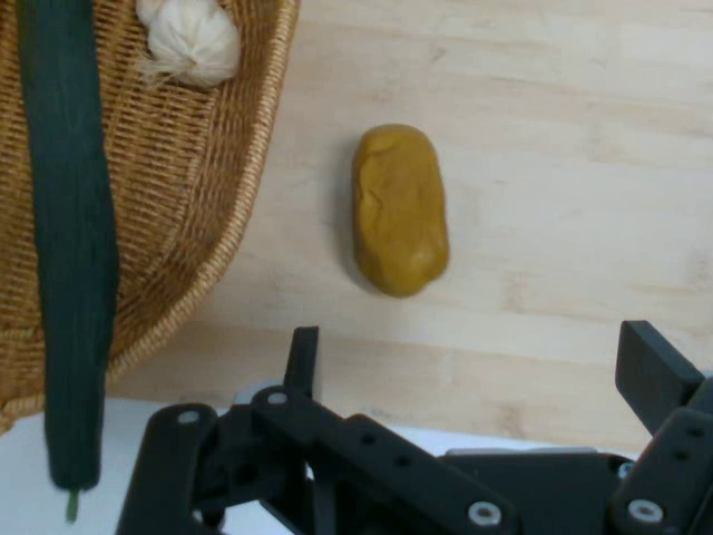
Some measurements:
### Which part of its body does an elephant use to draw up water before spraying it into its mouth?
An elephant uses its trunk to draw up water.

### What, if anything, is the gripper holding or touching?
Nothing

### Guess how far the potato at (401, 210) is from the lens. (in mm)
345 mm

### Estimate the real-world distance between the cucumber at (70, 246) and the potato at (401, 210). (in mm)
158 mm

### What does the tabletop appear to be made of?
The tabletop appears to be made of light-coloured wood.

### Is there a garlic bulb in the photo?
Yes, a garlic bulb is visible in the photo.

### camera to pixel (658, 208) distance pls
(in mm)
403 mm

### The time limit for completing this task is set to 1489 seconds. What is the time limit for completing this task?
The time limit for this task is 1489 seconds.

